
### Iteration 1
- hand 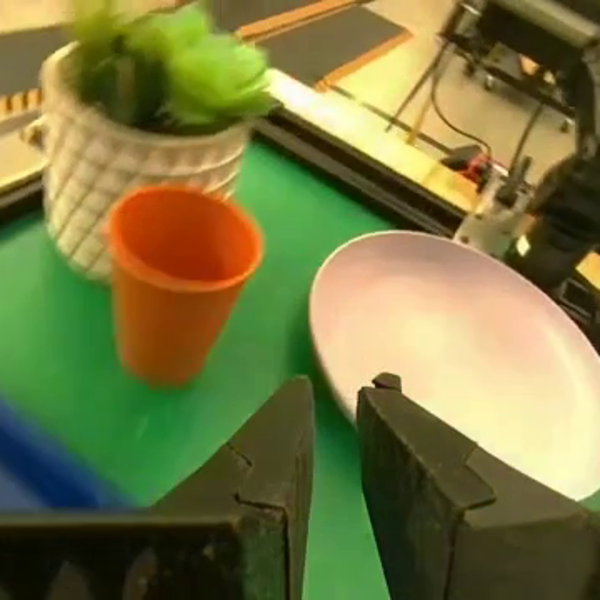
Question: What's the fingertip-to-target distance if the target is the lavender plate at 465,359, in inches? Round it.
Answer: 14 in


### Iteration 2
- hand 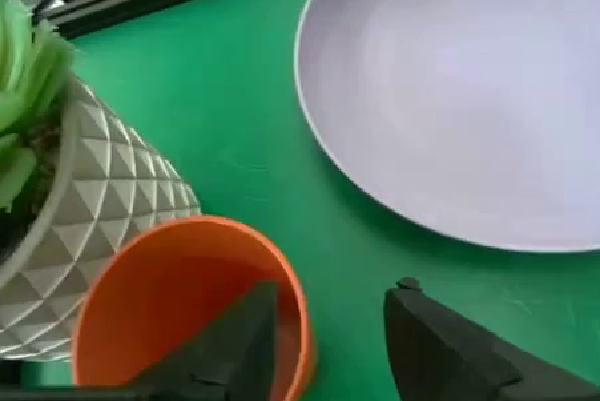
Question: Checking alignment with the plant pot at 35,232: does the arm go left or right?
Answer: left


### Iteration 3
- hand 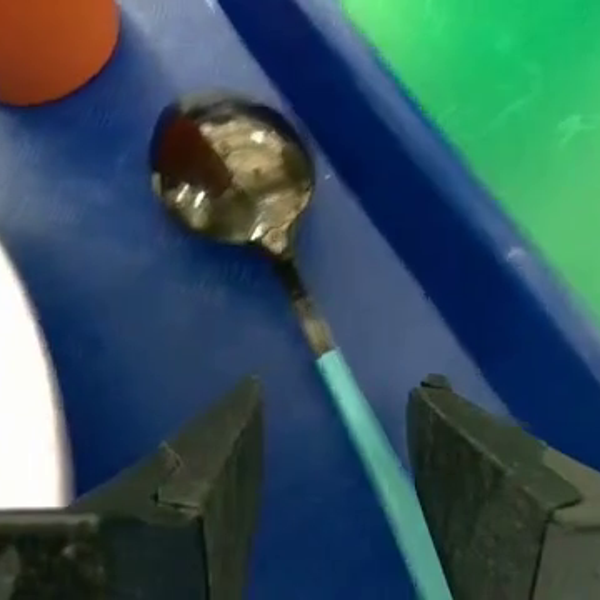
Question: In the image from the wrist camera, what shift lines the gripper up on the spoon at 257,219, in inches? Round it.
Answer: left: 1 in and up: 1 in

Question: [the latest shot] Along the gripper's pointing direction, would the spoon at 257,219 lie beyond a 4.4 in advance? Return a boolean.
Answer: false

